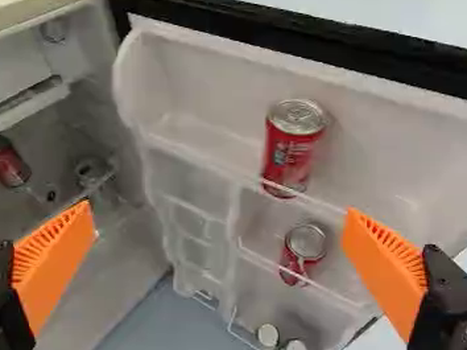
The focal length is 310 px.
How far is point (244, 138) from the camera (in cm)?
39.7
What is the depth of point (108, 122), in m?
0.592
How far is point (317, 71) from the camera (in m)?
0.275
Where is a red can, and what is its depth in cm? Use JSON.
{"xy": [293, 145], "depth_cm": 30.3}
